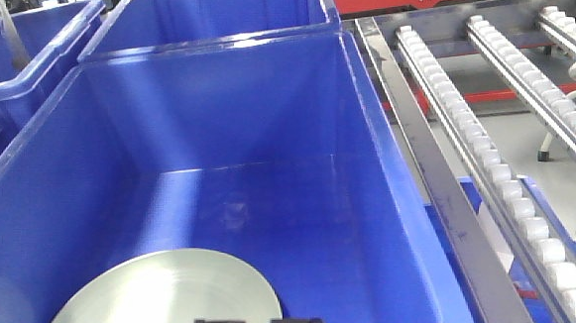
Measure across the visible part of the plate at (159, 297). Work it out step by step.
Physical size ≈ 20.4 cm
Opposite edges: (65, 304), (272, 289)
Size in the image = √((272 - 65)² + (304 - 289)²) = 208 px
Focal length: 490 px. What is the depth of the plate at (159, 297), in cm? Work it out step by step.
Distance = focal length · physical size / size in the image = 490 · 20.4 / 208 = 48.1 cm
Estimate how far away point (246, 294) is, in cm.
48.4
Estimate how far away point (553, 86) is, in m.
0.80
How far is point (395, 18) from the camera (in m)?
1.05
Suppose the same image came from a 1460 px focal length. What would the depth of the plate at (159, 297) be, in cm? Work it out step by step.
Distance = focal length · physical size / size in the image = 1460 · 20.4 / 208 = 143.2 cm
